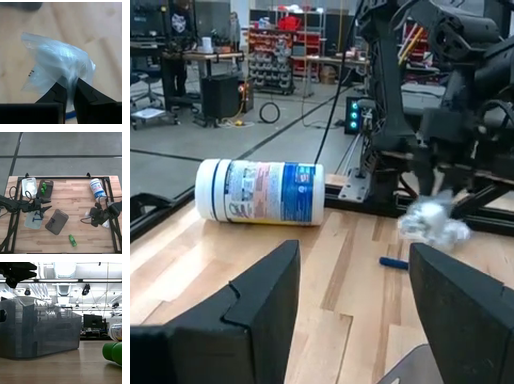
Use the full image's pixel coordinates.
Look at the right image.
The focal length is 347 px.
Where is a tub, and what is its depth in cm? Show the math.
Location: (259, 192)
Edges: (195, 189), (322, 195)
Size in pixels = √((322 − 195)² + (195 − 189)²) = 127 px
Real size ≈ 20.5 cm
Depth = focal length × real size ÷ size in pixels = 347 × 20.5 ÷ 127 = 56.0 cm
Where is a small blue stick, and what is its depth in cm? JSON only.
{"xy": [393, 262], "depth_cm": 51.9}
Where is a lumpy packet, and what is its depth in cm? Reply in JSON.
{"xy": [434, 220], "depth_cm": 40.3}
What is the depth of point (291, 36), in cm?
527.0
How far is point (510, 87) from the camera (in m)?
0.37
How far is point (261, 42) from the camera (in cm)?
530.3
